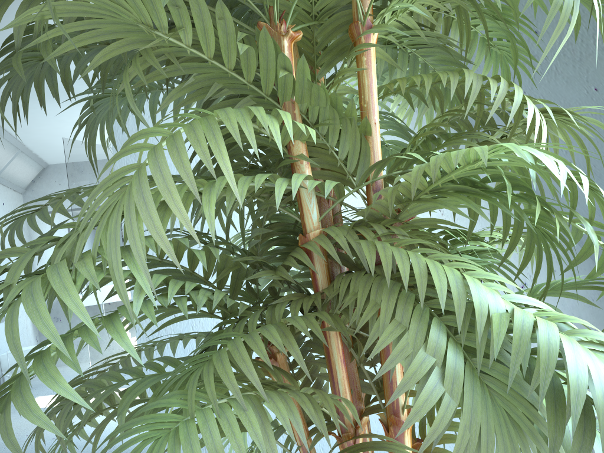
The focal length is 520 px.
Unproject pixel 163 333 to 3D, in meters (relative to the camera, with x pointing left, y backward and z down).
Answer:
(0.44, -1.65, 0.34)

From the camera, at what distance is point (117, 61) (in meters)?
0.74

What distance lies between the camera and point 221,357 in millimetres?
497

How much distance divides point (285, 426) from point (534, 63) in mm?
1425

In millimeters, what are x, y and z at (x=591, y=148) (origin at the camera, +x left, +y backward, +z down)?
(-884, -1594, -236)

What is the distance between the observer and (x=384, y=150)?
0.96 metres

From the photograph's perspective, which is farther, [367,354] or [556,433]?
[367,354]

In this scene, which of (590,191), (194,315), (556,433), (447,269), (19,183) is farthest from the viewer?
(19,183)

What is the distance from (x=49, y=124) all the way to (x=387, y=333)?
1515mm

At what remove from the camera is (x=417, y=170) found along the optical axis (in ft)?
1.66

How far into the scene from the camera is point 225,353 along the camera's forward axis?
1.64ft

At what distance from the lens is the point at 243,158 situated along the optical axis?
0.92 meters

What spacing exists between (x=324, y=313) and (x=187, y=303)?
1.19 meters

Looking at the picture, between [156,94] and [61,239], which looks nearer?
[61,239]

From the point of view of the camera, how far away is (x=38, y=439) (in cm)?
57

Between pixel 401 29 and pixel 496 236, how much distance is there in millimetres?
336

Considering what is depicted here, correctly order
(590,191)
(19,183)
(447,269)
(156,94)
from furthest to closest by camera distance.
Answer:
(19,183) → (156,94) → (590,191) → (447,269)

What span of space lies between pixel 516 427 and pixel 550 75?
53.2 inches

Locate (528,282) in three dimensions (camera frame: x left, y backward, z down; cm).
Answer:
(-85, -195, 21)

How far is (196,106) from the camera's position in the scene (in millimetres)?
915

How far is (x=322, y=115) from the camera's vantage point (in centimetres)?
64

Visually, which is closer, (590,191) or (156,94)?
(590,191)

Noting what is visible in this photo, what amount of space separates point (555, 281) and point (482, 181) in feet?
0.75
